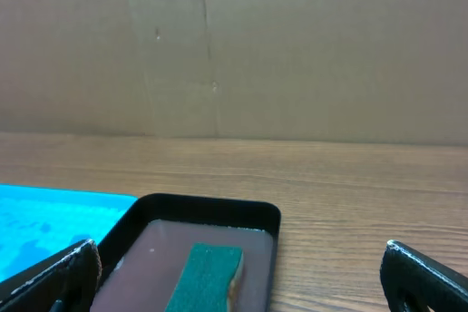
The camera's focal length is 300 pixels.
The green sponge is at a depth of 11 inches.
